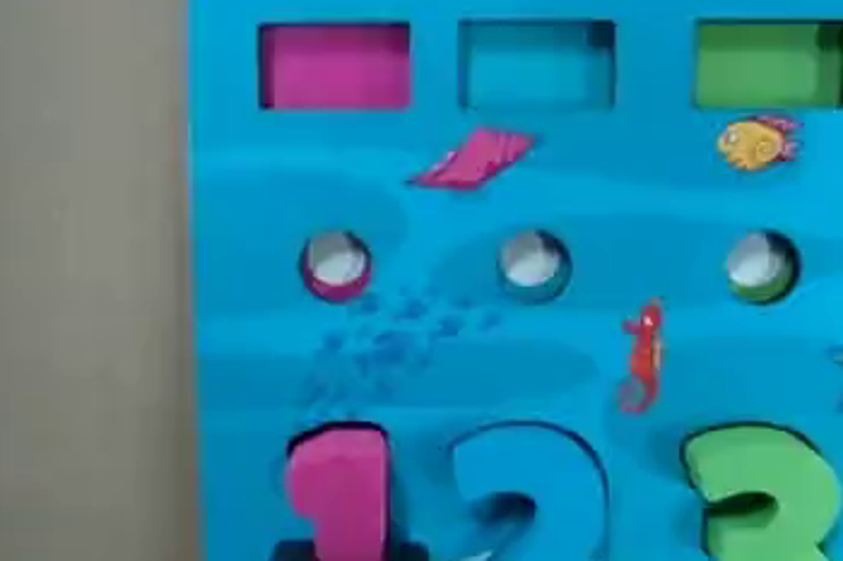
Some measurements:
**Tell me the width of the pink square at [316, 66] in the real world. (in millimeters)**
14 mm

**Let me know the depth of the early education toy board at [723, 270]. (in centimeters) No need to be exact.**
15 cm

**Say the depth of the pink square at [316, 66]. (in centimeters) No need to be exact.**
16 cm

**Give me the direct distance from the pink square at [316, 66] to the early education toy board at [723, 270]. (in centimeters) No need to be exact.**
8 cm

